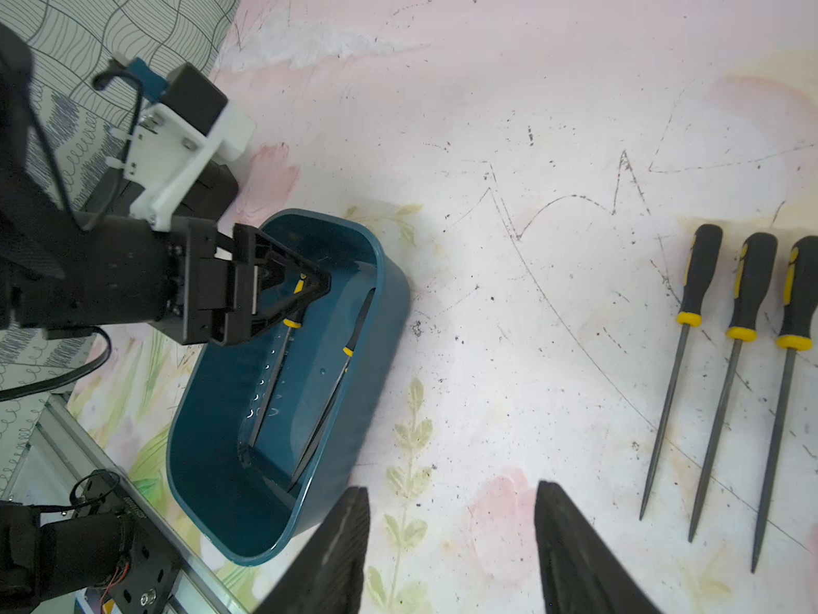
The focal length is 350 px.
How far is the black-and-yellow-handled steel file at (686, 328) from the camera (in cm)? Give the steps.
Actual span ≈ 17.7 cm
Edges: (641, 519), (711, 224)
Apparent span = √((711 − 641)² + (519 − 224)²) = 303 px
Depth = focal length × actual span / apparent span = 350 × 17.7 / 303 = 20.4 cm
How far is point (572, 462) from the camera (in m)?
0.235
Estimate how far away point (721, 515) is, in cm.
19.9
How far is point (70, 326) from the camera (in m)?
0.177
